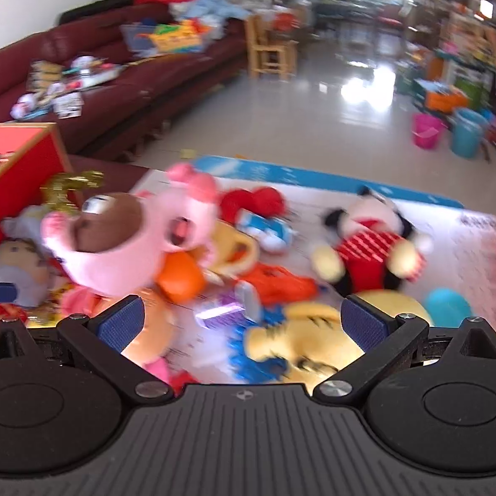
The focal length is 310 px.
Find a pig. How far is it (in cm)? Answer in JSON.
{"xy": [127, 236], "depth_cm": 30.8}
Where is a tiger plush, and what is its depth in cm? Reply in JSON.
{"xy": [302, 345], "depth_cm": 28.0}
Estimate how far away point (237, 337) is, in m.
0.365
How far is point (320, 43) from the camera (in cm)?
373.8
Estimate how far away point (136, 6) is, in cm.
195.0
